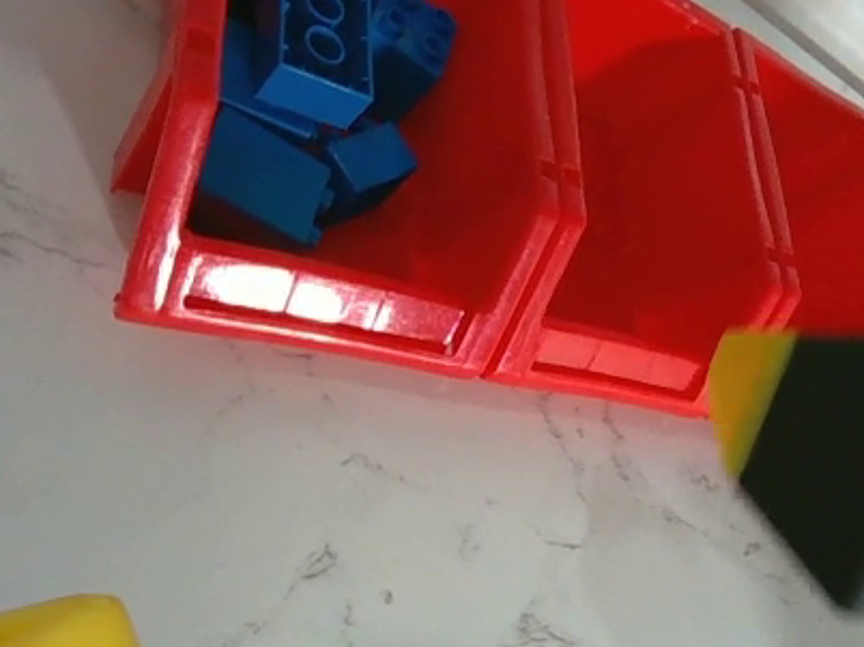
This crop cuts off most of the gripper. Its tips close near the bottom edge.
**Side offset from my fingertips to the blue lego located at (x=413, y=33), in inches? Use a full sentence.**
The side-to-side move that centers the gripper on the blue lego located at (x=413, y=33) is 2.2 inches left.

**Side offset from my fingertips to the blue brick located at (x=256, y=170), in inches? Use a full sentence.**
The side-to-side move that centers the gripper on the blue brick located at (x=256, y=170) is 3.8 inches left.

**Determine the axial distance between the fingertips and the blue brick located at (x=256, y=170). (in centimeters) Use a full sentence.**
The approach-axis offset between the TCP and the blue brick located at (x=256, y=170) is 18.8 centimeters.

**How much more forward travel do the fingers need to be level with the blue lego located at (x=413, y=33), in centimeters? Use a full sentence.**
Along where the gripper points, the separation between its tips and the blue lego located at (x=413, y=33) is 26.6 centimeters.

